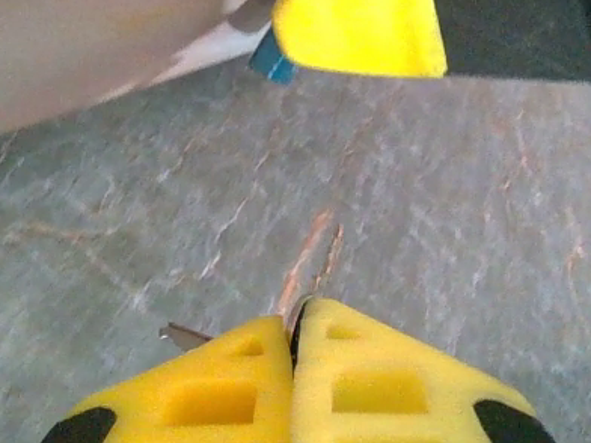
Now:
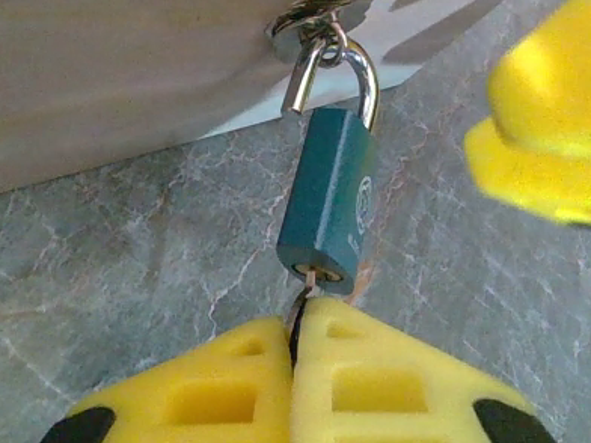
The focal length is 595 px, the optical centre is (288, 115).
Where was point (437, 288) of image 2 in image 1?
[375, 230]
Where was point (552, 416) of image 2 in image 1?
[451, 322]
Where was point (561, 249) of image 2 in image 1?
[473, 204]
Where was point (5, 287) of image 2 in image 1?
[85, 216]
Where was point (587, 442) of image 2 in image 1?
[475, 343]
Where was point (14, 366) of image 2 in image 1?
[95, 268]
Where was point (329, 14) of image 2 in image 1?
moved
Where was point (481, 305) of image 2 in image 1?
[407, 243]
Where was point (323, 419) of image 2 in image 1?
on the gripper
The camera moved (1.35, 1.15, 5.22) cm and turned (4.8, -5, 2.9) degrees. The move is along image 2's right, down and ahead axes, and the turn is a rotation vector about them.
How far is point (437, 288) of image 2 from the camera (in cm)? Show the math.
Same point in image 1: (375, 230)
Lens distortion: small
With the camera's turn undone = (375, 230) rotated by (-4.8, 5, -2.9) degrees = (438, 279)
Shift in y = 279 - 288 = -9 px, too small to triangulate
Depth ~ 18.2 cm
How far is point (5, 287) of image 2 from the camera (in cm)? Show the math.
Same point in image 1: (85, 216)
Lens distortion: small
With the camera's turn undone = (85, 216) rotated by (-4.8, 5, -2.9) degrees = (145, 274)
Shift in x = 145 - 5 = 140 px
Pixels from centre = 145 - 288 = -143 px
Depth = (focal length * move right - pixels from centre * move ahead) / shift = (595 * 1.35 - (-143) * 5.22) / 140 = (803.25 - (-746.46)) / 140 = 1549.71 / 140 = 11.1 cm
